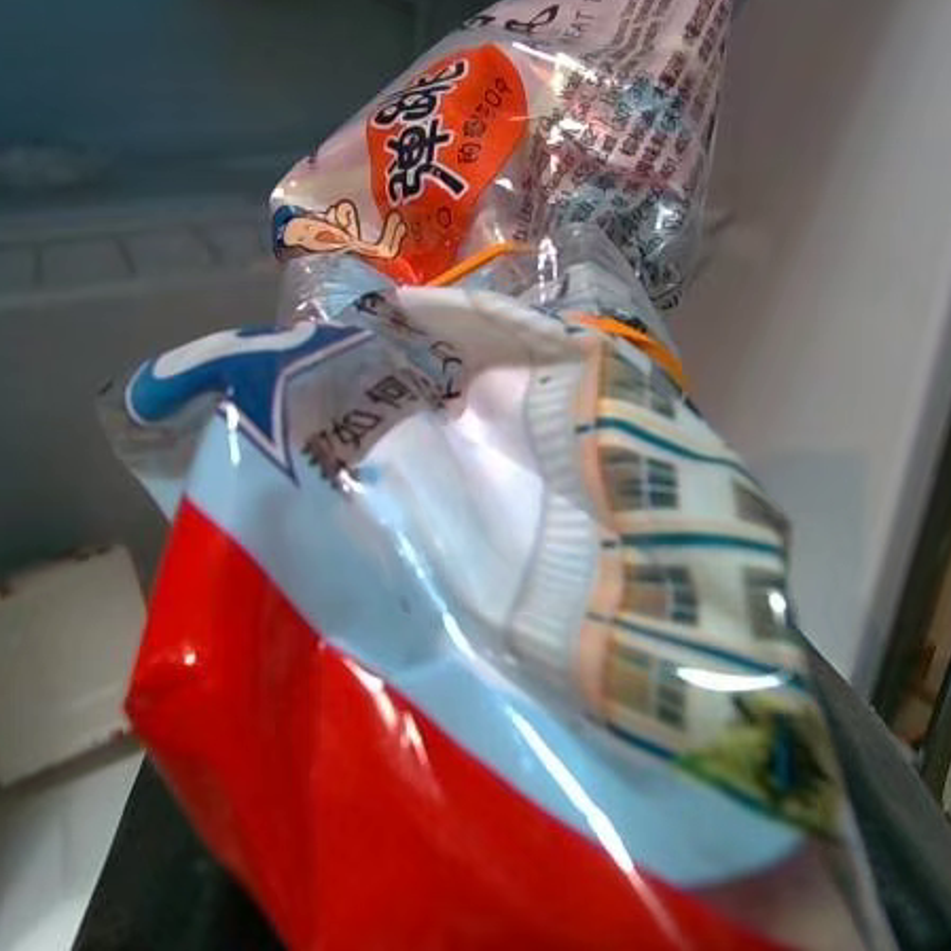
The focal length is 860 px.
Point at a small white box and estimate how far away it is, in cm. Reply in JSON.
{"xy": [41, 649], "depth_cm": 32.4}
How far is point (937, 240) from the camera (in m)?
0.29
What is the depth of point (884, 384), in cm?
32.0
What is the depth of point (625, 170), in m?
0.10
